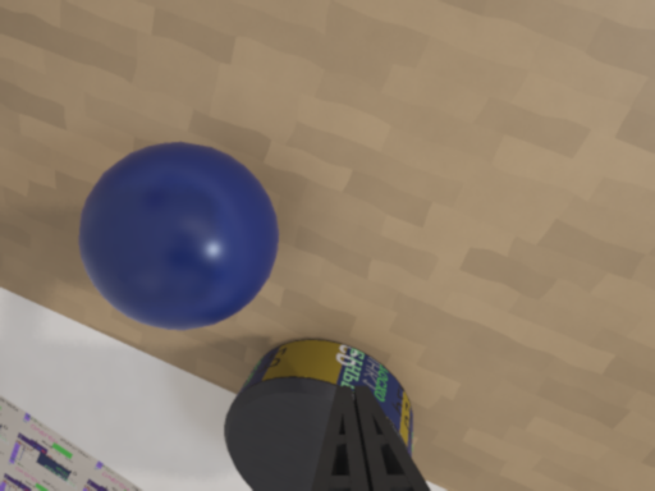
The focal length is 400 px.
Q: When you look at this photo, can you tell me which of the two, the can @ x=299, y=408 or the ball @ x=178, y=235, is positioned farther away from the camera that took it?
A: The can
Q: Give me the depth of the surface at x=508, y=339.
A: Approximately 17 centimeters
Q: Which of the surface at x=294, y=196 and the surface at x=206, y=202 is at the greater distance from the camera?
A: The surface at x=294, y=196
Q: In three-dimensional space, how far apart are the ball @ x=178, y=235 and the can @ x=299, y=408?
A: Approximately 9 centimeters
